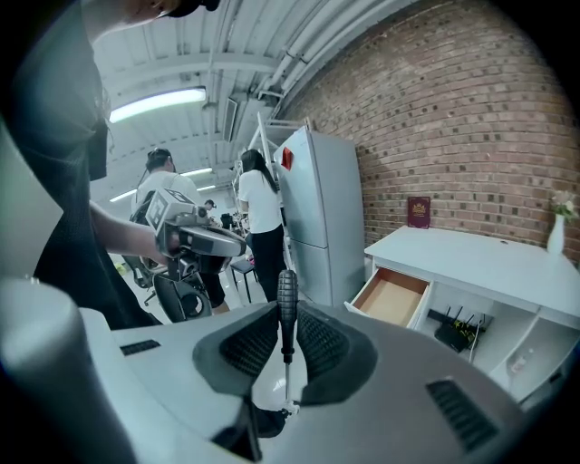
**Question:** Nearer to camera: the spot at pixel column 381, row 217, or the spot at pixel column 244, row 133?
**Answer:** the spot at pixel column 381, row 217

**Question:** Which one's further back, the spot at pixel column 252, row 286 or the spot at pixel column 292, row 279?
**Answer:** the spot at pixel column 252, row 286

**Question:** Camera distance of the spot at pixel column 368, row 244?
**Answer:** about 1.27 m

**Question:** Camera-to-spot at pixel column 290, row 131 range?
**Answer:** about 1.34 m

